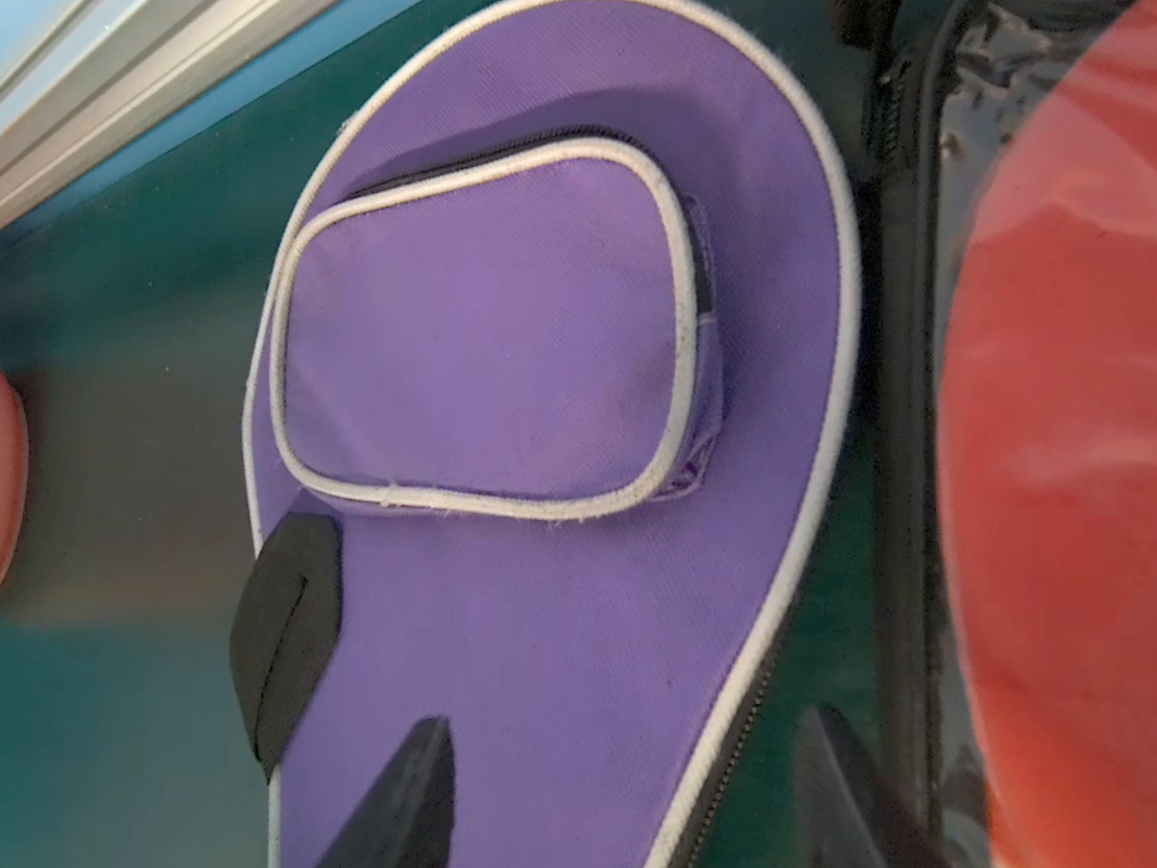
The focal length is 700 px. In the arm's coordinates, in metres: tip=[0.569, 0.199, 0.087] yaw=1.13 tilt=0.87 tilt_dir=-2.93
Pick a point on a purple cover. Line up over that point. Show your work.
Purple cover: at (553, 338)
Going straight down, the gripper lands at: (751, 701)
Error right in the picture ≈ -0.047 m
Error up in the picture ≈ 0.072 m
Picture right, in the arm's axes = (cos(yaw), sin(yaw)) = (cos(1.13), sin(1.13)) = (0.427, 0.904)
Picture up, in the arm's axes = (-sin(yaw), cos(yaw)) = (-0.904, 0.427)
Move = error right × picture right + error up × picture up = -0.047 × (0.427, 0.904) + 0.072 × (-0.904, 0.427) = (-0.085, -0.012) m
Goal = tip + move = (0.569, 0.199) + (-0.085, -0.012) = (0.484, 0.187) m
Length of the move = √((-0.085)² + (-0.012)²) = 0.086 m
Lined up before moving (within 0.02 m)? 0.086 ≥ 0.02, so no
